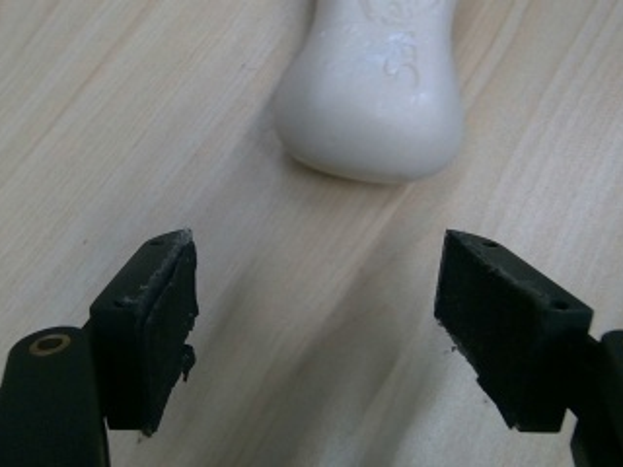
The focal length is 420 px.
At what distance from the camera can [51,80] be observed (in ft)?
0.45

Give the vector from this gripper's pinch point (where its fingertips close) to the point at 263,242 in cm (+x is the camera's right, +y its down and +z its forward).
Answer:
(-1.6, -0.5, 1.6)

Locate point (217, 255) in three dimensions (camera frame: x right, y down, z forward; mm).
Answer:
(-29, 7, 128)

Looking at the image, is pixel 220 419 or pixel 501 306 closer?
pixel 501 306

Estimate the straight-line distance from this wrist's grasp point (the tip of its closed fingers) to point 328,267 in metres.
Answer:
0.02

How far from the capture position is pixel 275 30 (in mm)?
146

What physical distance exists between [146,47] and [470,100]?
0.11 m

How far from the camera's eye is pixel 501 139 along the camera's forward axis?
14.1 centimetres

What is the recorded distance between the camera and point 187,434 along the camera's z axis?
116mm

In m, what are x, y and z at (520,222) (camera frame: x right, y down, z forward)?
(0.064, -0.003, 0.135)

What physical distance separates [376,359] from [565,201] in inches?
3.06

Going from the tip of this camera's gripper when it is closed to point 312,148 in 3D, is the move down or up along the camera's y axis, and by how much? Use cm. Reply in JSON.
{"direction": "up", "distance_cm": 3.0}

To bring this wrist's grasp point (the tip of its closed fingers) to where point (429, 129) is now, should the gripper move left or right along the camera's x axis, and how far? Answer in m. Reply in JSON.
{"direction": "right", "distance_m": 0.029}

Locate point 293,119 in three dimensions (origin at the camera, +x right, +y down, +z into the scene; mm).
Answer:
(-5, -30, 112)

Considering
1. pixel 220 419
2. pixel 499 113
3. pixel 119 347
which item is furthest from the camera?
pixel 499 113

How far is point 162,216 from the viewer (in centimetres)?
12.9

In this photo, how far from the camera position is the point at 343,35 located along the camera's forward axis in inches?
4.35

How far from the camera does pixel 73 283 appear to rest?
12.3 cm

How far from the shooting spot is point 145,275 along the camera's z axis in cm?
7.5

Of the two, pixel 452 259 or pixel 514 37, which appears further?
pixel 514 37

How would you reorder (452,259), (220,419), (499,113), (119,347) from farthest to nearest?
(499,113), (220,419), (452,259), (119,347)

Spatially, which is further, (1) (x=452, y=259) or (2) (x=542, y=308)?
(1) (x=452, y=259)

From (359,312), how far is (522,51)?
0.11 meters

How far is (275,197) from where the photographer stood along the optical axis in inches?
5.23

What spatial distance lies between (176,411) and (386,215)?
8.5 centimetres

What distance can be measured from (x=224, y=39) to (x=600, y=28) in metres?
0.13

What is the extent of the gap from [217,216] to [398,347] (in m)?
0.07
